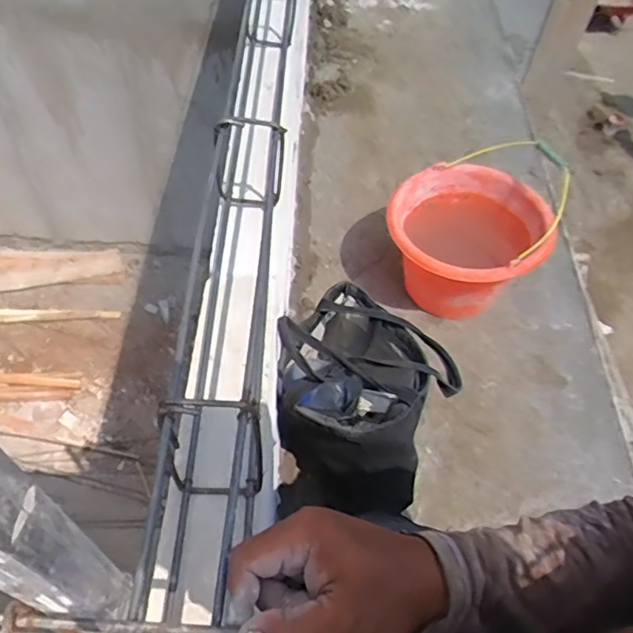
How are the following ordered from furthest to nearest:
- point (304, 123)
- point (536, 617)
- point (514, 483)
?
1. point (304, 123)
2. point (514, 483)
3. point (536, 617)

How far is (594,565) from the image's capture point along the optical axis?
14.98 inches

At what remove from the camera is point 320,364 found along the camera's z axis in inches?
30.81

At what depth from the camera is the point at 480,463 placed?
3.141ft

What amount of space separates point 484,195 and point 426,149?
0.346m

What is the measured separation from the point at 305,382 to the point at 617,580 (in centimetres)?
39.3

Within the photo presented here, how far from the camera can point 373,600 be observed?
1.039ft

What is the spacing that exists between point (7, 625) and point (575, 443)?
911 mm

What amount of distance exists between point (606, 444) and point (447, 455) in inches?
10.79

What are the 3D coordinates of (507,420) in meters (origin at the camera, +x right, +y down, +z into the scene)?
(0.330, 0.179, 1.006)

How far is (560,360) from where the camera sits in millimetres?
1085

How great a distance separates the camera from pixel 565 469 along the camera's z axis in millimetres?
964

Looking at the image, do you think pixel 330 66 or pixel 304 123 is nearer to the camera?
pixel 304 123

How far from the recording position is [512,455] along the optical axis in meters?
0.973

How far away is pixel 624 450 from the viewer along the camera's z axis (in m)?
0.969

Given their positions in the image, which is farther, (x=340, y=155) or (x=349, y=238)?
(x=340, y=155)

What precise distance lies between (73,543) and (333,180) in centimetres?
114.0

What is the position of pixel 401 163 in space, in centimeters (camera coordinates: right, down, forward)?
(20.3, -36.4, 138.3)

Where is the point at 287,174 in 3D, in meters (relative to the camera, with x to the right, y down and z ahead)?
(-0.061, -0.294, 1.211)

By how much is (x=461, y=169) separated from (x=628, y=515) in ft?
2.625

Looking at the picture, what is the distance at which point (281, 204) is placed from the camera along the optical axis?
115.5 cm

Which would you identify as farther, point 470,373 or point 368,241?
point 368,241

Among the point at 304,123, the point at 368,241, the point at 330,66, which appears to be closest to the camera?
the point at 368,241
